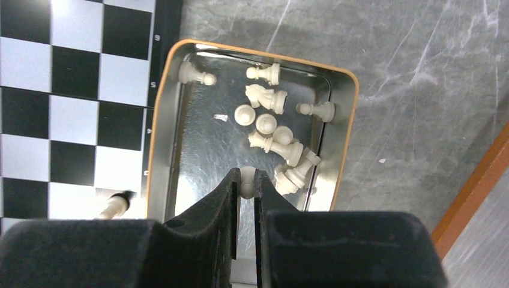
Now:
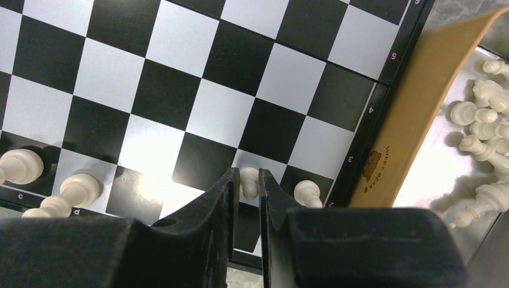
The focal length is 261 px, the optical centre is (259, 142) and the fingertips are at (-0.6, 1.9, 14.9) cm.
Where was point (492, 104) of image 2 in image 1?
[263, 104]
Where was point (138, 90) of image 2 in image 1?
out of view
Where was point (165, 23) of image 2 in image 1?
out of view
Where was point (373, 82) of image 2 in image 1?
[143, 108]
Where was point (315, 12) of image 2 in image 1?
[76, 65]
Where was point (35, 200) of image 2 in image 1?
out of view
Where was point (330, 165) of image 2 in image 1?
[131, 181]
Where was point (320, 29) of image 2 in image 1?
[84, 77]
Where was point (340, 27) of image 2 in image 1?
[100, 72]
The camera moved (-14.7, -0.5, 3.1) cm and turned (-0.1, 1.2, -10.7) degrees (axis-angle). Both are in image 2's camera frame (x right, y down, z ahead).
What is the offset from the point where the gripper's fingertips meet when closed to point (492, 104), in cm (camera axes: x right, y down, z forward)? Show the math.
Same point in image 1: (263, 104)
Lens distortion: small
Without the rotation = (263, 104) rotated by (0.1, -1.2, 10.7) degrees = (265, 104)
Shift in x = 265 − 492 = -227 px
Pixels from centre = 265 − 259 = 6 px
Depth = (focal length × move right − pixels from centre × move ahead) ÷ shift = (261 × (-14.7) − 6 × 3.1) ÷ (-227) = (-3836.7 − 18.6) ÷ (-227) = -3855.3 ÷ (-227) = 17.0 cm
Right of the camera ≈ 15.4 cm
Down from the camera ≈ -2.5 cm
From the fingertips = (right, down, depth) − fingertips = (15.4, -2.5, 17.0) − (-0.6, 1.9, 14.9) = (16.0, -4.4, 2.1) cm
Between the fingers? no
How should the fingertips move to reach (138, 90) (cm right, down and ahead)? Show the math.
Same point in image 1: out of view, so can't triangulate
Depth by eye ≈ 14.3 cm
Right of the camera = (x − centre x) × depth ÷ focal length = (138 − 259) × 14.3 ÷ 261 = -6.6 cm
Down from the camera = (y − centre y) × depth ÷ focal length = (90 − 142) × 14.3 ÷ 261 = -2.8 cm
From the fingertips = (right, down, depth) − fingertips = (-6.6, -2.8, 14.3) − (-0.6, 1.9, 14.9) = (-6.0, -4.7, -0.6) cm
Between the fingers? no
